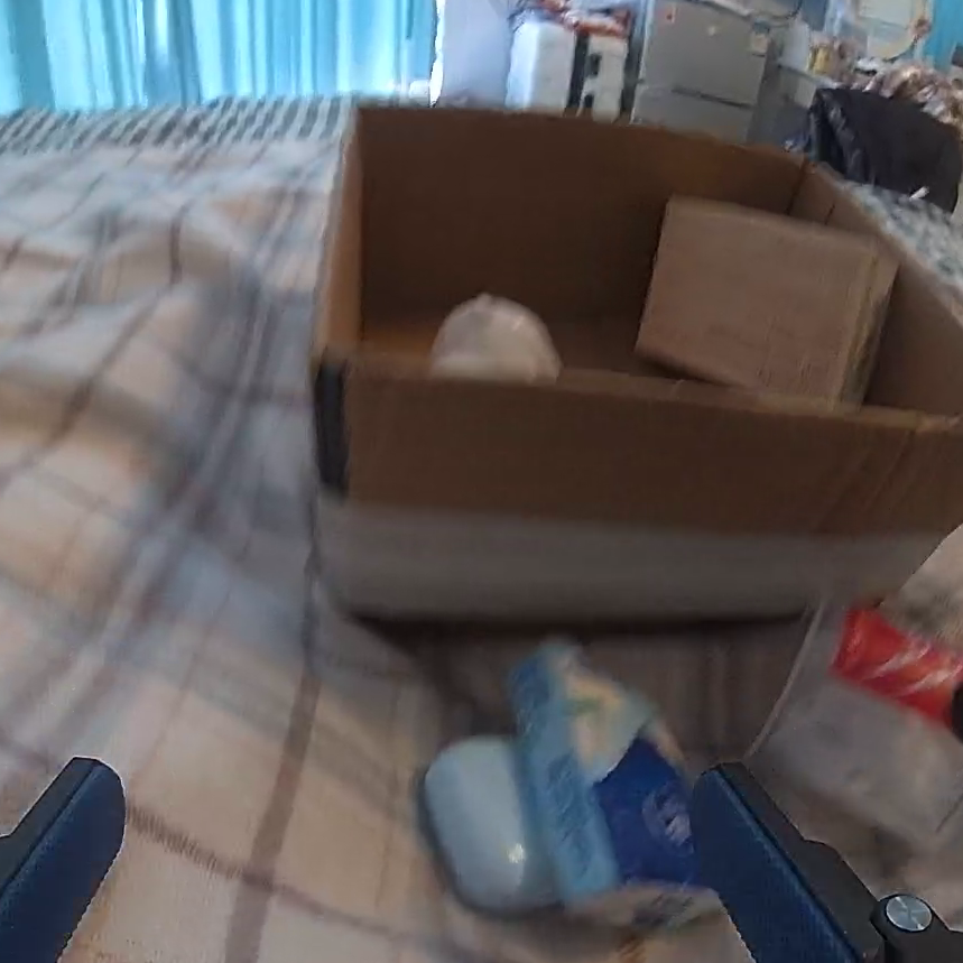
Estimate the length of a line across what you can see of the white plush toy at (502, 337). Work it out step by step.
Actual span ≈ 4.2 cm
Edge pixels: (436, 334), (551, 340)
Apparent span = sqrt((551 - 436)^2 + (340 - 334)^2) = 115 px
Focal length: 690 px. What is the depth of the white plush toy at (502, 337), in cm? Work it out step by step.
Distance = focal length * actual span / apparent span = 690 * 4.2 / 115 = 25.2 cm
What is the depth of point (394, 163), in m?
0.254
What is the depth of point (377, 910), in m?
0.134
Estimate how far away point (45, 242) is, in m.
0.304
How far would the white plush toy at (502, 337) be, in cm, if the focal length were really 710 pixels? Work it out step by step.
Distance = focal length * actual span / apparent span = 710 * 4.2 / 115 = 25.9 cm
